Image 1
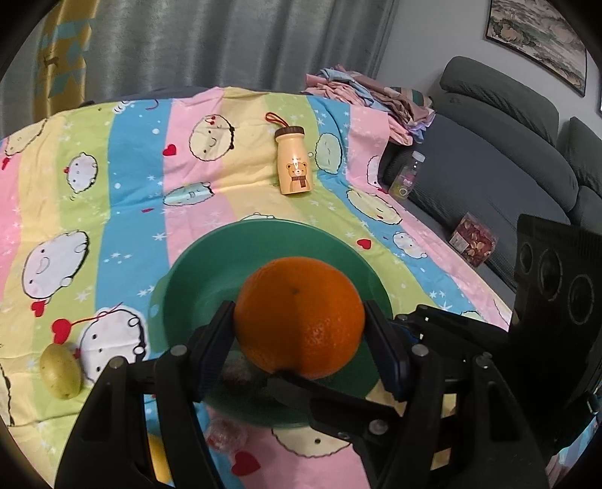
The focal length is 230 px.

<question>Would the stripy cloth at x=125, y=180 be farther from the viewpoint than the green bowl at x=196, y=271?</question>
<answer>Yes.</answer>
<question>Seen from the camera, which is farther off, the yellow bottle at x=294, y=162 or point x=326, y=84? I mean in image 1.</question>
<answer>I'd go with point x=326, y=84.</answer>
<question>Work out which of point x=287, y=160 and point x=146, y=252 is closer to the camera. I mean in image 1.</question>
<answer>Point x=146, y=252.</answer>
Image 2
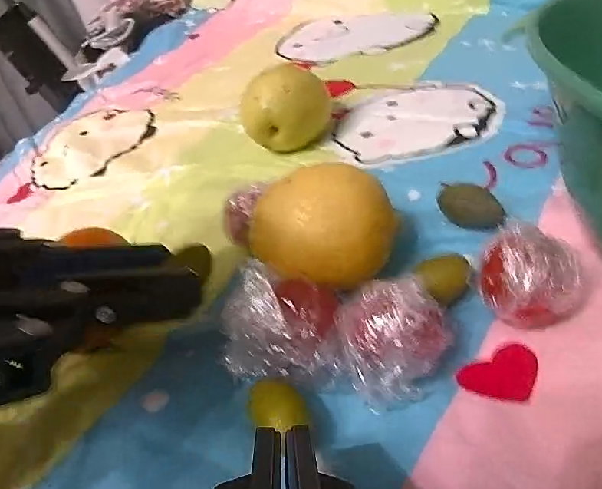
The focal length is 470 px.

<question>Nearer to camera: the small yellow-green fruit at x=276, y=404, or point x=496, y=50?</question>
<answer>The nearer one is the small yellow-green fruit at x=276, y=404.</answer>
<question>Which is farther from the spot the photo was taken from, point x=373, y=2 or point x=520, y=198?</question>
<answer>The more distant is point x=373, y=2.</answer>
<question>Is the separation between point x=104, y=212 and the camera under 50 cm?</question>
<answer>Yes.</answer>
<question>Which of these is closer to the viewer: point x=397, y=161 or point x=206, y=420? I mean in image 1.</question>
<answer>Point x=206, y=420 is nearer.</answer>
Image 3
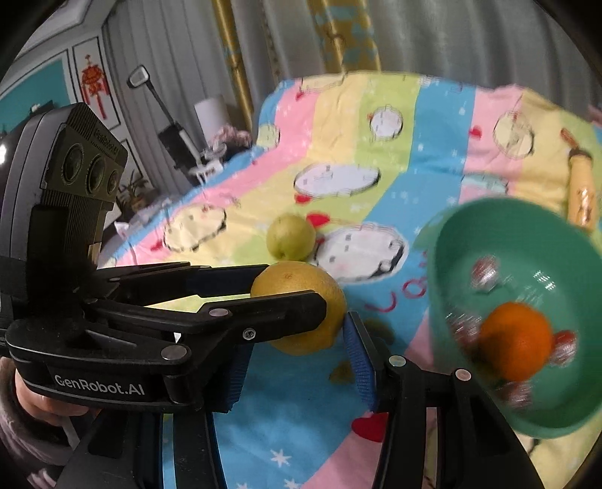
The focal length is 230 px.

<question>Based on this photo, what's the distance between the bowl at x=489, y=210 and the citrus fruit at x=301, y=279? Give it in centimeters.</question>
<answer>Just about 18.6 cm.</answer>
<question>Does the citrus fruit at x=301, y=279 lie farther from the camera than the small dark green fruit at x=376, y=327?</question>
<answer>No.</answer>
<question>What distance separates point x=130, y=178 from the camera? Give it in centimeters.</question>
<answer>Around 179.4 cm.</answer>
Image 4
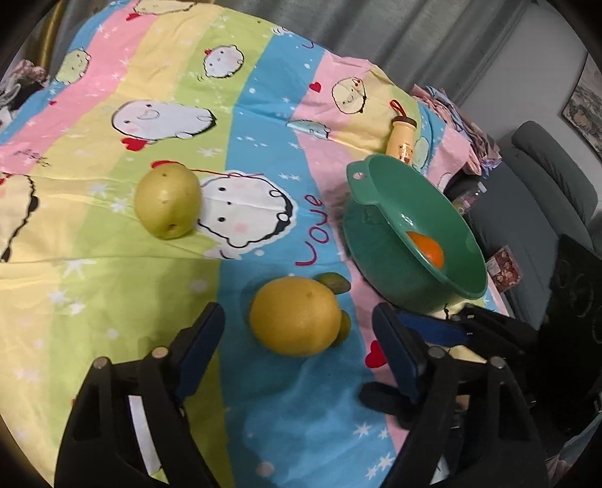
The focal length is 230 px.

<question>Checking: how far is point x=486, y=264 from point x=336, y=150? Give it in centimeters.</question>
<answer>My estimate is 59.5 cm.</answer>
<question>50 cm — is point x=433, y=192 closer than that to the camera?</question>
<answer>Yes.</answer>
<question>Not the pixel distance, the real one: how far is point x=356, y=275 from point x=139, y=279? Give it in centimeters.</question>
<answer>approx 19.1 cm</answer>
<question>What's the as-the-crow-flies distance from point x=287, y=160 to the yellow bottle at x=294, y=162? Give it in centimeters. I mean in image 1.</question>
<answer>1.3 cm</answer>
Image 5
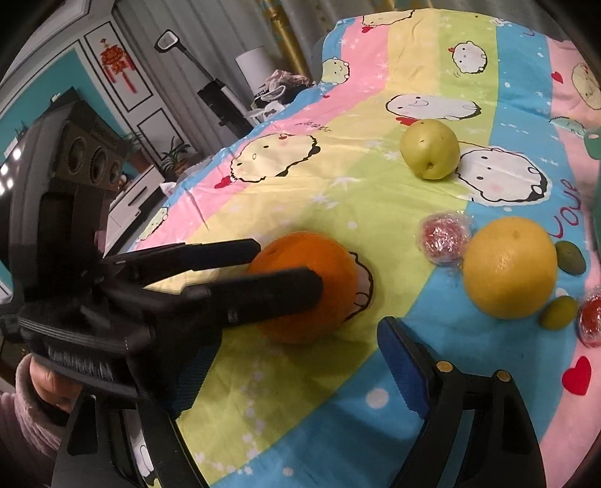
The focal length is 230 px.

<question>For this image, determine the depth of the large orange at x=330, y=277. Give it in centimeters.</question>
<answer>It's about 10.9 cm away.</answer>
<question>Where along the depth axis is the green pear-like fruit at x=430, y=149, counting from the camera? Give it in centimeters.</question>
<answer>14.8 cm from the camera.</answer>
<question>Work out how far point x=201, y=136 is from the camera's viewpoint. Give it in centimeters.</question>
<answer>It's 180.7 cm away.</answer>
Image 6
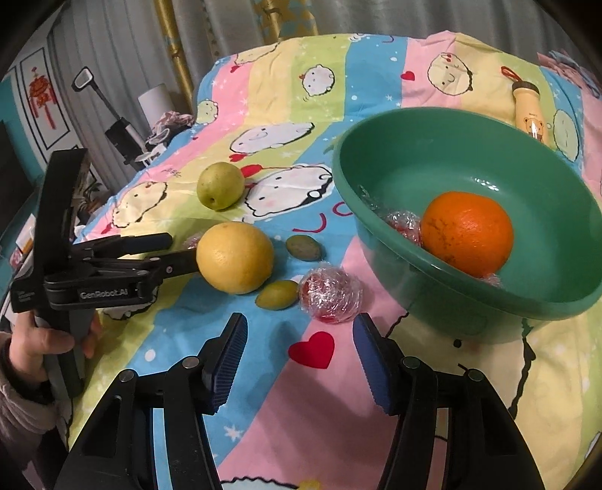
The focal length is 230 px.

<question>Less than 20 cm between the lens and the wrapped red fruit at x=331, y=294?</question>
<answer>Yes.</answer>
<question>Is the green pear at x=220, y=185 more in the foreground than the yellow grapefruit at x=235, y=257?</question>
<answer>No.</answer>
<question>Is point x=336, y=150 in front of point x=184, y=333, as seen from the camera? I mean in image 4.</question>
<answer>No.</answer>
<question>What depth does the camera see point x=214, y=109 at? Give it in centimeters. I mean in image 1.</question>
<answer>Its depth is about 35.9 cm.</answer>
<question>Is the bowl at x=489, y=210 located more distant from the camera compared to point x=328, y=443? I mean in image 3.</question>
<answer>Yes.</answer>
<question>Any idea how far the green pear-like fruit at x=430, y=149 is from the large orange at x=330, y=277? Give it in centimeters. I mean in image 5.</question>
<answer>About 13.6 cm apart.</answer>
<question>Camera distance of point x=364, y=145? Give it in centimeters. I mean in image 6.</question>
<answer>Estimated at 15.8 cm.</answer>
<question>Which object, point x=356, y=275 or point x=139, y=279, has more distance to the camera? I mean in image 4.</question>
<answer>Looks like point x=356, y=275.</answer>
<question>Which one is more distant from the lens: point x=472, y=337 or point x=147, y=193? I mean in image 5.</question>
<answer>Looks like point x=147, y=193.</answer>
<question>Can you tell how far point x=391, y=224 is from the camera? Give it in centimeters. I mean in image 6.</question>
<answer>The camera is 14.1 cm from point x=391, y=224.</answer>
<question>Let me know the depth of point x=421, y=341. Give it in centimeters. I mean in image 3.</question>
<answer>About 16.3 cm from the camera.</answer>
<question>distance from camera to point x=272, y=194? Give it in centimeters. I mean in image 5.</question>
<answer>Roughly 24.8 cm.</answer>
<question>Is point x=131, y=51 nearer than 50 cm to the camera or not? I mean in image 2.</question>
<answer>No.</answer>
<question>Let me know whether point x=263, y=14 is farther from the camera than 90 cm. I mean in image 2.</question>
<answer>No.</answer>
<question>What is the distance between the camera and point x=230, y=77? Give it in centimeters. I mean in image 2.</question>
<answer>44.0 cm from the camera.</answer>
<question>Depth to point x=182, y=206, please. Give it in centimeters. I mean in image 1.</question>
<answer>Maybe 37.8 cm.</answer>
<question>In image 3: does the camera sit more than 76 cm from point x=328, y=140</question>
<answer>No.</answer>
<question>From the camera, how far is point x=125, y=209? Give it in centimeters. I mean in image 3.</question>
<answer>It's 173.4 cm away.</answer>
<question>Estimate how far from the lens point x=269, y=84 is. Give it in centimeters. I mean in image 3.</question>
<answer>Looks like 84.5 cm.</answer>
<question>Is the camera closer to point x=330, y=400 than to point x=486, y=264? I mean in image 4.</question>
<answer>Yes.</answer>
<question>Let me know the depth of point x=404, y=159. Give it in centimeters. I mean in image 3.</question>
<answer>Maybe 42.0 cm.</answer>
